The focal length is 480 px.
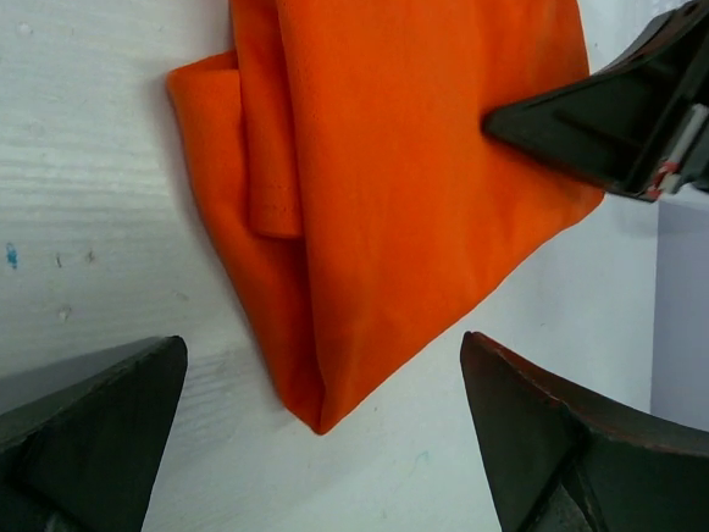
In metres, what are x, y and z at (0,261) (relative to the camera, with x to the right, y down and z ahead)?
(-0.088, -0.001, 0.116)

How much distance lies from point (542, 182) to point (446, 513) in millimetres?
200

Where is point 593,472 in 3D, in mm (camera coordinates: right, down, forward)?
(37, 32, 74)

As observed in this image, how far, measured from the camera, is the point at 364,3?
0.573 feet

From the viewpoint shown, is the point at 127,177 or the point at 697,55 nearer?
the point at 127,177

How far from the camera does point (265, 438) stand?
0.178 m

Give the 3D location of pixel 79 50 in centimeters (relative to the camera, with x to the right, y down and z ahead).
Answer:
(-7.4, -5.8, 12.6)

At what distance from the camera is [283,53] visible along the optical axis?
0.151m

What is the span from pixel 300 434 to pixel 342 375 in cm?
3.8

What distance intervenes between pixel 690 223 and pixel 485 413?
2.351 ft

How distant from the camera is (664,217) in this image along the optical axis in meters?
0.696

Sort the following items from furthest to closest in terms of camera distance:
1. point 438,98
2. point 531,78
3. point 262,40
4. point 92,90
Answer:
point 531,78, point 438,98, point 262,40, point 92,90

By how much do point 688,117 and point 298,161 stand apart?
199mm

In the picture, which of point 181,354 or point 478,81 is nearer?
point 181,354

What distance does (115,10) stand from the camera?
0.432ft

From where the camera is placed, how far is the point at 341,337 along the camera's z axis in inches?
6.64

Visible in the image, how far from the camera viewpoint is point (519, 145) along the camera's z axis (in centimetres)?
25.9

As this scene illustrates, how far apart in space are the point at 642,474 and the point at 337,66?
0.476 ft

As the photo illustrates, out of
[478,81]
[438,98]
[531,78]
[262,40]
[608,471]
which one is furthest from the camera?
[531,78]

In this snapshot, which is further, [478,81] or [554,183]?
[554,183]

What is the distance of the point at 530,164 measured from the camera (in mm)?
275

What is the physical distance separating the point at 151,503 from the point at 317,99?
13.8 centimetres

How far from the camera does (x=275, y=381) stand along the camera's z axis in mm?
175
